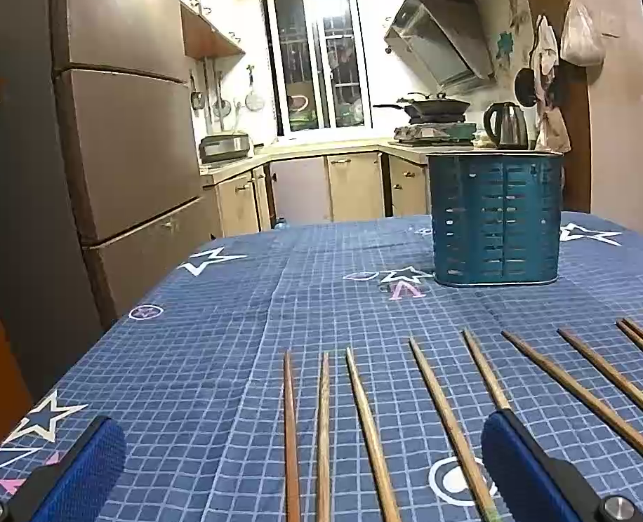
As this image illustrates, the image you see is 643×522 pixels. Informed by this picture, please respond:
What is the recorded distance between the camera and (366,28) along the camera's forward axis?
320.2cm

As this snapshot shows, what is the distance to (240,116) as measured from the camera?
334.9 cm

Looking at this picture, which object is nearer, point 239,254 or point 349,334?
point 349,334

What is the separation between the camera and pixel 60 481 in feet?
0.237

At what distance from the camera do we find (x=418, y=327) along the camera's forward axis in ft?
1.203

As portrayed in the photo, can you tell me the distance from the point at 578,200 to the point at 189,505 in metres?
1.589

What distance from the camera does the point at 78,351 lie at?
2.637 feet

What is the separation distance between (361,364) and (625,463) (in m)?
0.202

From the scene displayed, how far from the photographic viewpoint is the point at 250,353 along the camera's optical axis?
349mm

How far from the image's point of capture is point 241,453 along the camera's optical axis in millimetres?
229

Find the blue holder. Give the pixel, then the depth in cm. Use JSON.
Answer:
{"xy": [495, 219], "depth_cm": 41.9}

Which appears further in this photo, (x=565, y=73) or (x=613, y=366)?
(x=565, y=73)

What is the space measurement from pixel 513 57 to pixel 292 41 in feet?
6.940

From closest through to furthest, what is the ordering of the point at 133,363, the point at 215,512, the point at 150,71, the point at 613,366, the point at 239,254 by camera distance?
the point at 215,512, the point at 613,366, the point at 133,363, the point at 239,254, the point at 150,71

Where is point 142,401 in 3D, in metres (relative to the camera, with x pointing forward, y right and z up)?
(0.291, -0.134, -0.104)

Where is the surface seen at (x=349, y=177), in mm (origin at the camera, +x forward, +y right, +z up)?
(3018, 197, 590)

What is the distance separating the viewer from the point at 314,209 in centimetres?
312.1

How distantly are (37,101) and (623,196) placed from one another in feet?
5.888
